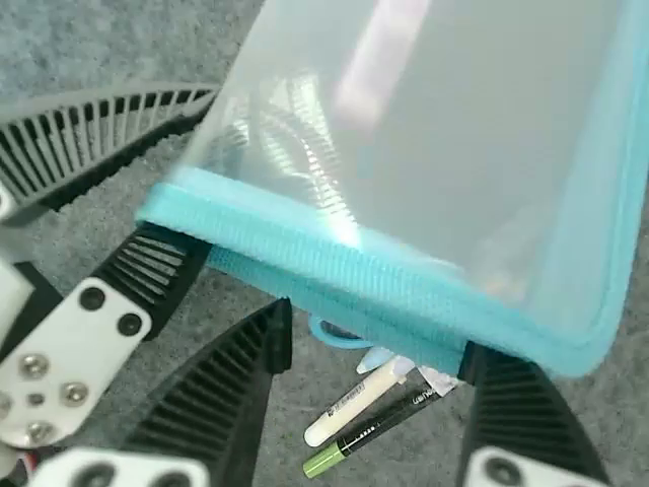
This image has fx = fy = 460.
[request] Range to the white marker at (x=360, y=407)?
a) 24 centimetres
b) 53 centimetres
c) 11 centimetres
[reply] a) 24 centimetres
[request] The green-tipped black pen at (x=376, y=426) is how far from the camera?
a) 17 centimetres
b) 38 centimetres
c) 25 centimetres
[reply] c) 25 centimetres
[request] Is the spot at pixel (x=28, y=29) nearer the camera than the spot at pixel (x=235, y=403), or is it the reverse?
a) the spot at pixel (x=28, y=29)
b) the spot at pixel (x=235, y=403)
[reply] b) the spot at pixel (x=235, y=403)
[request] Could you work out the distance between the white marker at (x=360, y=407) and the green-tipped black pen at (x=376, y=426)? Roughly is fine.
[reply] 2 centimetres
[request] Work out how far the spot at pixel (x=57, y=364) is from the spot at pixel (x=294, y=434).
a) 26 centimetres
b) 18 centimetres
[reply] b) 18 centimetres
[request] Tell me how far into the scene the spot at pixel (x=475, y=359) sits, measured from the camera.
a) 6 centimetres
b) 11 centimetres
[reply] b) 11 centimetres
